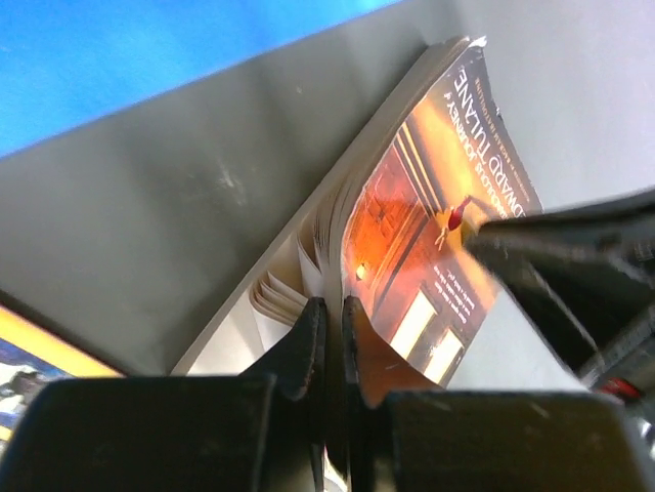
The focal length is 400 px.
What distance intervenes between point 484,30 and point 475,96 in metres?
0.045

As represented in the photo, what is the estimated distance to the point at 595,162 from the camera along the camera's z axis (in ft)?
0.973

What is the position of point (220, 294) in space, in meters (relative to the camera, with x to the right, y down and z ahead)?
(-0.042, 0.018, 0.149)

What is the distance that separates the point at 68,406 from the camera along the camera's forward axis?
0.106 ft

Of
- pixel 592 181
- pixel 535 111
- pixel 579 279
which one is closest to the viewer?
pixel 579 279

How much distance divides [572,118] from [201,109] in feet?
0.822

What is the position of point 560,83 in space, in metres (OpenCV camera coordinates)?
(0.147, -0.105, 0.255)

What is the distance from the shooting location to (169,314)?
0.140 meters

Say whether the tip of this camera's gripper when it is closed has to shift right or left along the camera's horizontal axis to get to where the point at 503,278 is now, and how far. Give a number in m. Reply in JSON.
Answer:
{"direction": "right", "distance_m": 0.081}

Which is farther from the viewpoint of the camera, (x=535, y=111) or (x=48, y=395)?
(x=535, y=111)

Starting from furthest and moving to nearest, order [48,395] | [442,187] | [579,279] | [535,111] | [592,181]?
[592,181] → [535,111] → [442,187] → [579,279] → [48,395]

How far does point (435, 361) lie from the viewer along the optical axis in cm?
20.5

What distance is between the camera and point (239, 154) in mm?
147

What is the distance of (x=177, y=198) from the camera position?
0.137 metres

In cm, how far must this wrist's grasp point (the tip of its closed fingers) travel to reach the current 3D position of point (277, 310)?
2.2

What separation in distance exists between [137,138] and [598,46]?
30.7cm

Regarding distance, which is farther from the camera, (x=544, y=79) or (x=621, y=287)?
(x=544, y=79)

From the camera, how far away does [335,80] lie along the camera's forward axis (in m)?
0.164

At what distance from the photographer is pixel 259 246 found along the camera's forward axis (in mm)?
156

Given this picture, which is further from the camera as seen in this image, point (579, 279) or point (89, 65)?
point (579, 279)

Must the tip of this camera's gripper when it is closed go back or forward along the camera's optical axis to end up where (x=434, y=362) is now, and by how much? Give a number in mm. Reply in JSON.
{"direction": "forward", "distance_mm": 55}

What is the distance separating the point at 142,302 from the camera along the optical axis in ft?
0.442

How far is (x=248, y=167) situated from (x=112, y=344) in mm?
77

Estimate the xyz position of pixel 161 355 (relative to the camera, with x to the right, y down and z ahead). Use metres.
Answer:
(-0.061, 0.038, 0.140)

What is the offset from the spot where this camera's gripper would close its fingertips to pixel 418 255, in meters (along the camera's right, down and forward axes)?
(0.038, -0.015, 0.035)

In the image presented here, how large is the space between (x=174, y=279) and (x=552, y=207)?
24.6 centimetres

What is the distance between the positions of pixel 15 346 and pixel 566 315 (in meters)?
0.200
